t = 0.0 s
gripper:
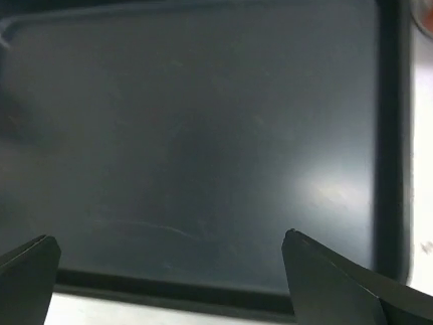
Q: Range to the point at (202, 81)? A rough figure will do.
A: It's 29 cm away.
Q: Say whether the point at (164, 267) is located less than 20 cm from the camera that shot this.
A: no
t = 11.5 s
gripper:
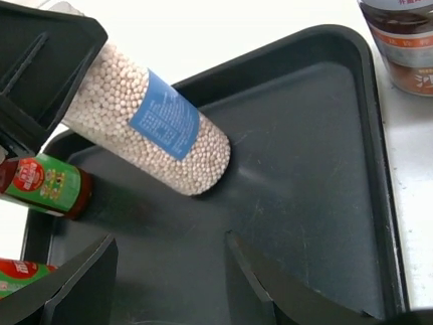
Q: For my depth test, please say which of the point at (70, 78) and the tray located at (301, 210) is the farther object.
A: Probably the tray located at (301, 210).
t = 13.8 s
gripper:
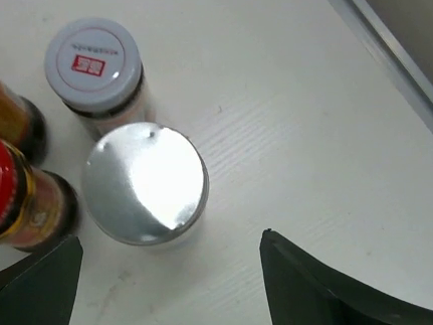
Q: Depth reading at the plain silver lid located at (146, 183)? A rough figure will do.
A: That's 19 cm.
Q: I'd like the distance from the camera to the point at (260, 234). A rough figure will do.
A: Its depth is about 32 cm.
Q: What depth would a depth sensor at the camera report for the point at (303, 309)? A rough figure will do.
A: Close to 10 cm.
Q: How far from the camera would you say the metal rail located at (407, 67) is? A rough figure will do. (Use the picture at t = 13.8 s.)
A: 38 cm from the camera.
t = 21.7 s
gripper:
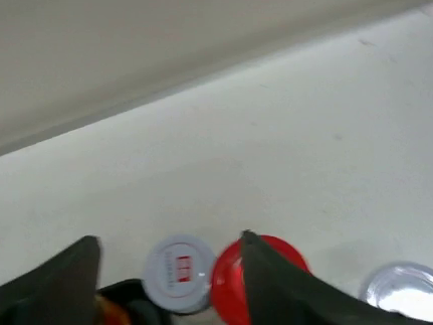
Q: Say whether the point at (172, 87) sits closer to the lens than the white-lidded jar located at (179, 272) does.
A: no
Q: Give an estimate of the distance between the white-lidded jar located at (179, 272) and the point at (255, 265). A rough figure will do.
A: It comes to 20 cm.
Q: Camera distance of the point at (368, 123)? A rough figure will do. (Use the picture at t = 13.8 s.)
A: The depth is 35 cm.
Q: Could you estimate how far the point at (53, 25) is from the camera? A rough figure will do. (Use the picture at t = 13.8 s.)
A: I'd say 36 cm.
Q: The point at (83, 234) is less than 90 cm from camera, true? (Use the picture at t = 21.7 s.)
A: yes
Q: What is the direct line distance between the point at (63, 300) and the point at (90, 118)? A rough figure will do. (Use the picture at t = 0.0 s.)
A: Looks like 14 cm.
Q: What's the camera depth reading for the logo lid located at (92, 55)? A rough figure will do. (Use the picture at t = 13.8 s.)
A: It's roughly 25 cm from the lens.
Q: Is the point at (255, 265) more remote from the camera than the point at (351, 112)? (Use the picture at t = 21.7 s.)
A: no
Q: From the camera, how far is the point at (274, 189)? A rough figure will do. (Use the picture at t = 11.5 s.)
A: Roughly 27 cm from the viewpoint.
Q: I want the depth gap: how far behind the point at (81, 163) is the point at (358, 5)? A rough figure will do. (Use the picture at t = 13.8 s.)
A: The gap is 6 cm.
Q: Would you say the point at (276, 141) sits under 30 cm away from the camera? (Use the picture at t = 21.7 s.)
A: no
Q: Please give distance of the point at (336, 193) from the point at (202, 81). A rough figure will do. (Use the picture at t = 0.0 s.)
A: I'd say 12 cm.
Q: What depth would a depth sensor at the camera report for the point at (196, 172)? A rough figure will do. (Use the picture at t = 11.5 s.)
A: I'd estimate 28 cm.
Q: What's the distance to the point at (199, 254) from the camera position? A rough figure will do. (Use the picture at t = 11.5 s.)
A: Estimated at 29 cm.
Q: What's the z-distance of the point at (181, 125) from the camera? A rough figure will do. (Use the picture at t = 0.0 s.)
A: That's 29 cm.
